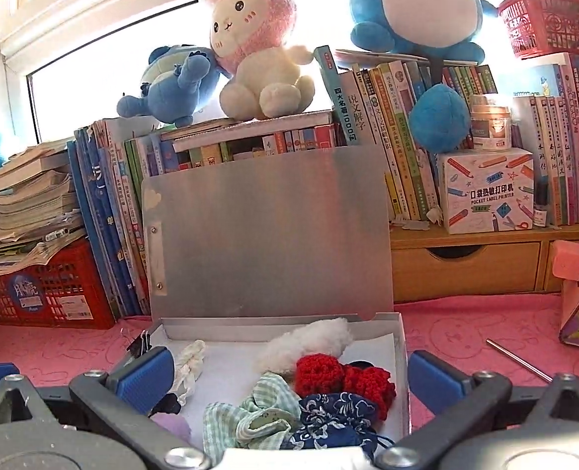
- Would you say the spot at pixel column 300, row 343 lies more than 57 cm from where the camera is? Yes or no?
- No
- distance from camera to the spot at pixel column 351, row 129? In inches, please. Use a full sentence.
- Seen from the camera, the spot at pixel column 351, row 129 lies at a depth of 17.3 in.
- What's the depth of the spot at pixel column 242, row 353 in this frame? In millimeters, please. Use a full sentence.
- The camera is separated from the spot at pixel column 242, row 353 by 406 mm.
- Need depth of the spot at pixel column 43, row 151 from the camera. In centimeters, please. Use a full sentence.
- The range from the camera to the spot at pixel column 43, row 151 is 41.6 cm.
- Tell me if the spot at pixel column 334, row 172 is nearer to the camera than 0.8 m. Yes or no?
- Yes
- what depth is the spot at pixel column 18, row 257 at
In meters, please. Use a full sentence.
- The depth of the spot at pixel column 18, row 257 is 0.439 m.
